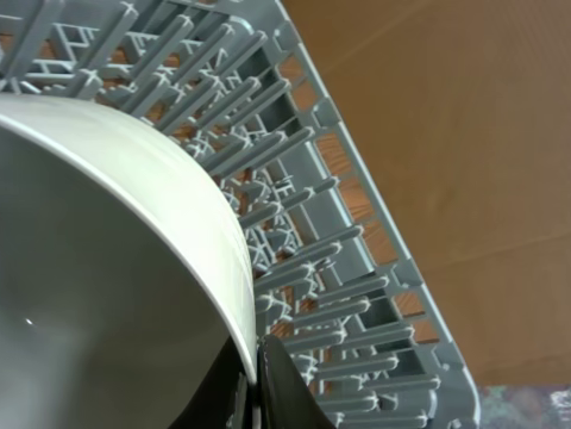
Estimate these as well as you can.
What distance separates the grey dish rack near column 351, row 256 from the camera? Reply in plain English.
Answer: Looks like 41.2cm.
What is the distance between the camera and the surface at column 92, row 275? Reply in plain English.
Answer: I'd say 14.1cm.
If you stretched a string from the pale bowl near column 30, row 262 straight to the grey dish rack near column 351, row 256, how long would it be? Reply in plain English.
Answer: About 32.4cm, straight-line.
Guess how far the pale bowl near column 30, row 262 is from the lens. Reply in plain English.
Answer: Approximately 13.2cm.
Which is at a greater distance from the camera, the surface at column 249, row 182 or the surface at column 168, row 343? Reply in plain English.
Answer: The surface at column 249, row 182 is the farther one.
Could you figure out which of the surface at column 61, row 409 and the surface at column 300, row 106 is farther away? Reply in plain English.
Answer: Probably the surface at column 300, row 106.
